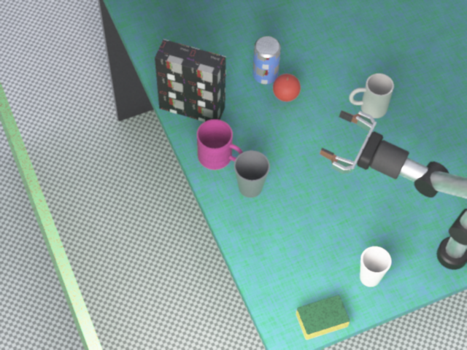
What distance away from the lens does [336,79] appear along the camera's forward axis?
2.486m

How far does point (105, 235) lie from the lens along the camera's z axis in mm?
2962

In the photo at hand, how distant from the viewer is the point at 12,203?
9.878 feet

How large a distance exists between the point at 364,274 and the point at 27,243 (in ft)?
3.995

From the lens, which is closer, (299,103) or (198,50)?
(198,50)

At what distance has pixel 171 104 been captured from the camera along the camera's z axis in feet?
7.859

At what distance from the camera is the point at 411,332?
2820 mm

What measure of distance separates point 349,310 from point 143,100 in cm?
123.3

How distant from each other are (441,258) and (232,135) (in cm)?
56.3

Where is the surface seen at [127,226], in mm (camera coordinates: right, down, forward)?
(-329, 159, 2978)

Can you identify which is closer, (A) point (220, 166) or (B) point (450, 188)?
(B) point (450, 188)

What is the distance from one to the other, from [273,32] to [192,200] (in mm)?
698

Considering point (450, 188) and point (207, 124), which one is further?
point (207, 124)

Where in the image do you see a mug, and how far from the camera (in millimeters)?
(215, 144), 2377 millimeters

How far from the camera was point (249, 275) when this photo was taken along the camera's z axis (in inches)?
86.90

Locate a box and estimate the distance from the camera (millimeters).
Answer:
(190, 81), 2279 millimeters

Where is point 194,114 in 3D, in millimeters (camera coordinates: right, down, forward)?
(-97, -150, 2401)

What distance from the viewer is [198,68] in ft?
7.324

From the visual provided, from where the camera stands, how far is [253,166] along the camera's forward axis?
2299mm
